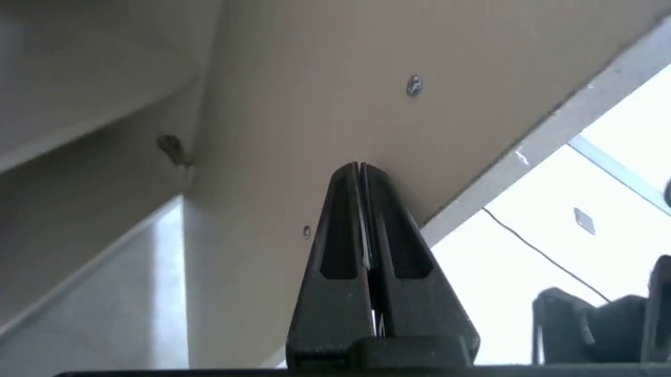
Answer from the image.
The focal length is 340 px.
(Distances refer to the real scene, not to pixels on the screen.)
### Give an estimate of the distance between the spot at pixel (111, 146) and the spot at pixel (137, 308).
30.1 cm

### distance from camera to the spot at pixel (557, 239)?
131.9 cm

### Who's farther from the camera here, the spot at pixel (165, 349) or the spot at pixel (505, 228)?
the spot at pixel (505, 228)

